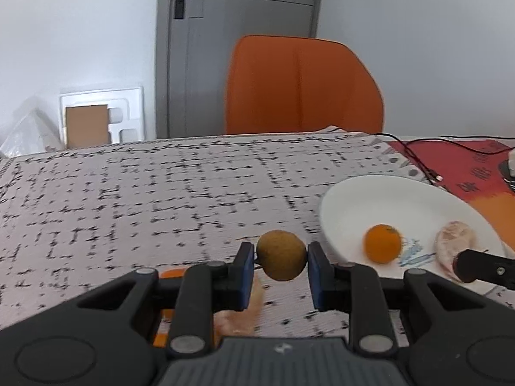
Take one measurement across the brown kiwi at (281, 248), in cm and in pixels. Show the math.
Actual size ≈ 2.3 cm
Edges: (281, 230), (281, 281)
Apparent size = 281 − 230 = 51 px
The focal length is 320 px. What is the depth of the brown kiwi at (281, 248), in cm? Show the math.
Depth = focal length × actual size / apparent size = 320 × 2.3 / 51 = 14.4 cm
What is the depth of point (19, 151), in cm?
115.5
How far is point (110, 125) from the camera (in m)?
1.495
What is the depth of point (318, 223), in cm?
34.6
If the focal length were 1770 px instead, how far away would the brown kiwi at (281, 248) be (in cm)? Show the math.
Depth = focal length × actual size / apparent size = 1770 × 2.3 / 51 = 79.8 cm
